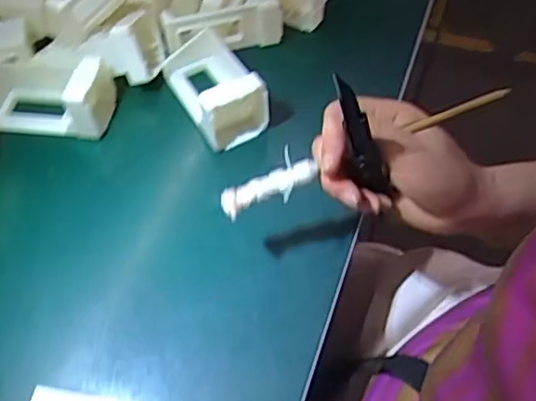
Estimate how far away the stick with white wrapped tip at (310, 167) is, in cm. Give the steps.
Opposite edges: (221, 209), (506, 87)
Real size ≈ 19.8 cm
Apparent size = √((506 - 221)² + (209 - 87)²) = 310 px
Focal length ≈ 610 px
Depth = focal length × real size / apparent size = 610 × 19.8 / 310 = 39.0 cm
